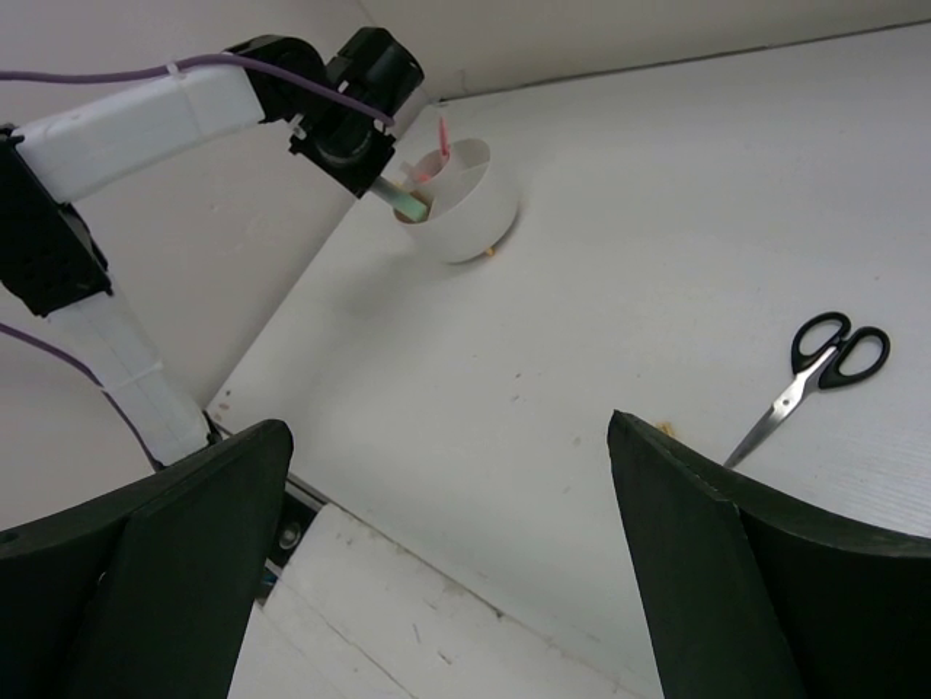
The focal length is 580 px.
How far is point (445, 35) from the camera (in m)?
0.97
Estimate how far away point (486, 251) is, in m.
0.72
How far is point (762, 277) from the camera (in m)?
0.52
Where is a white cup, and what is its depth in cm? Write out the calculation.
Position in the image: (470, 197)
Edge pixels: (415, 242), (503, 169)
Span in pixels = √((503 − 415)² + (242 − 169)²) = 114 px
Real span ≈ 14.0 cm
Depth = focal length × real span / span in pixels = 580 × 14.0 / 114 = 71.2 cm
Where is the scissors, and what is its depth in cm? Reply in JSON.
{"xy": [816, 370], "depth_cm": 43.8}
